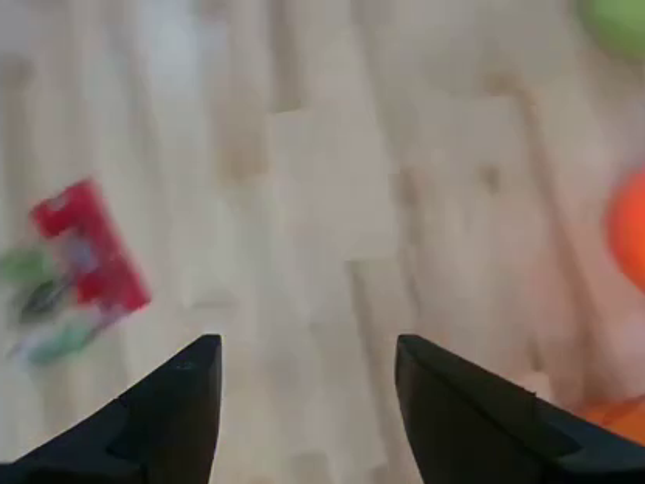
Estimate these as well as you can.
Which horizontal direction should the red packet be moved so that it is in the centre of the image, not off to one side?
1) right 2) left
1
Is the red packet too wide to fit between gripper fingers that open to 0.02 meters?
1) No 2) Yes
2
